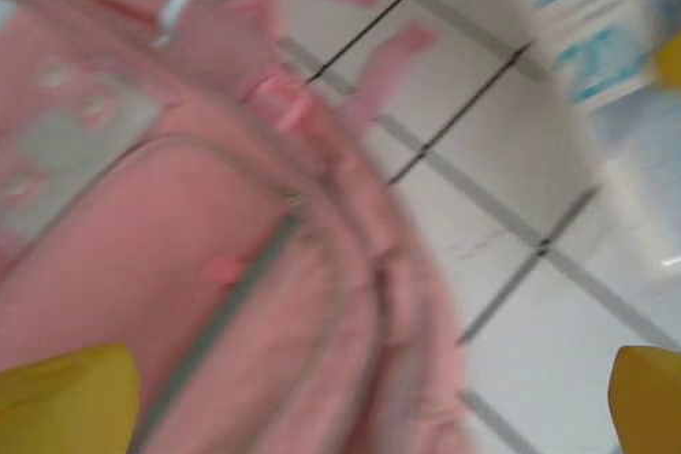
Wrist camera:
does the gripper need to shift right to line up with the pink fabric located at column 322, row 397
no

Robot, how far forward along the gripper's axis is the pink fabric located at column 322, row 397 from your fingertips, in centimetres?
approx. 10.8 centimetres

